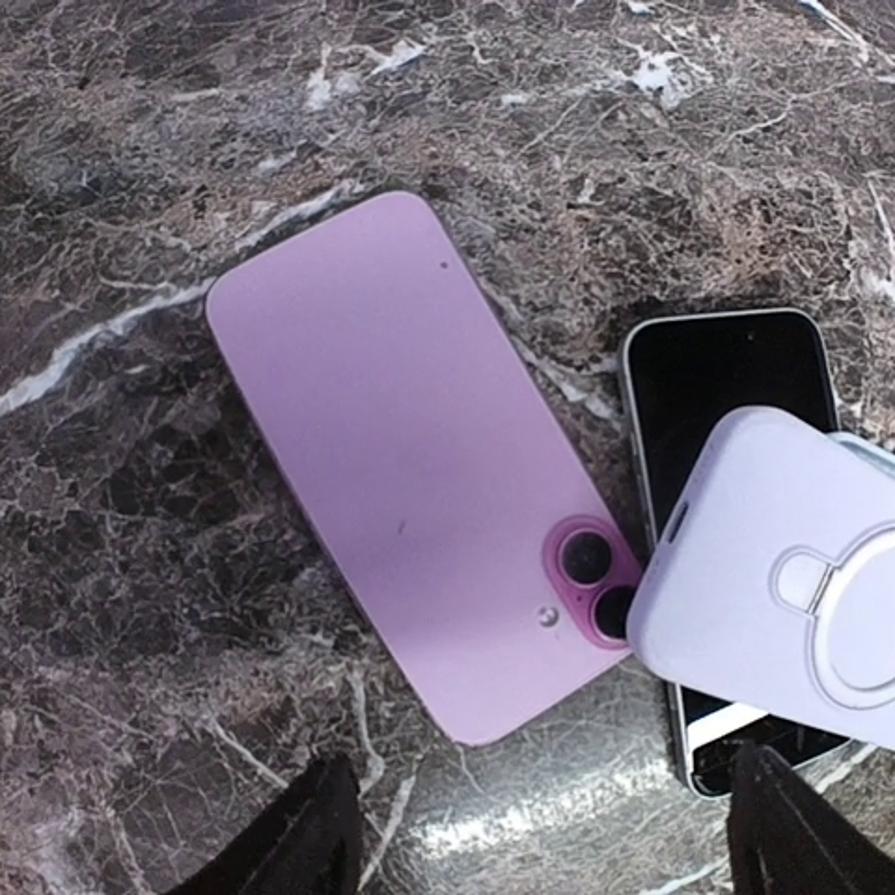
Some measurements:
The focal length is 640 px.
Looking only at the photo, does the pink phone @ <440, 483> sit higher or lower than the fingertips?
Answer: In the photo, the pink phone @ <440, 483> appears higher than the fingertips.
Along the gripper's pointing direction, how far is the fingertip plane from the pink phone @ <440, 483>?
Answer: Roughly 8.3 centimetres.
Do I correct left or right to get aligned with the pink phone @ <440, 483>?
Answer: My answer: left.
